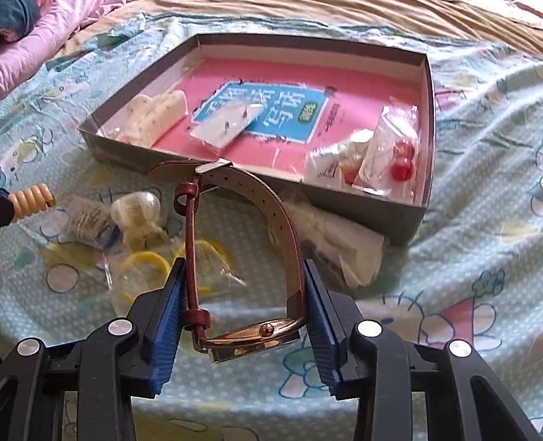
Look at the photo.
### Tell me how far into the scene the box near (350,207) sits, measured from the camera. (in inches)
7.3in

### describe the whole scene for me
A black gripper reaches in from the bottom, with a glossy dark red loop between its jaws. Behind it, an open box with a pink-red inside holds a few small packets. More small items in clear plastic lie in front of the box, all on a rumpled patterned cloth.

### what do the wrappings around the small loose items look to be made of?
They look like clear plastic.

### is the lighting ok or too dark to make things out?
Fine, bright enough

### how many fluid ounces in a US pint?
A US pint is 16 US fluid ounces.

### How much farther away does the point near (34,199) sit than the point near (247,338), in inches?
1.8in

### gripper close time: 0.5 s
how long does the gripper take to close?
0.5 s

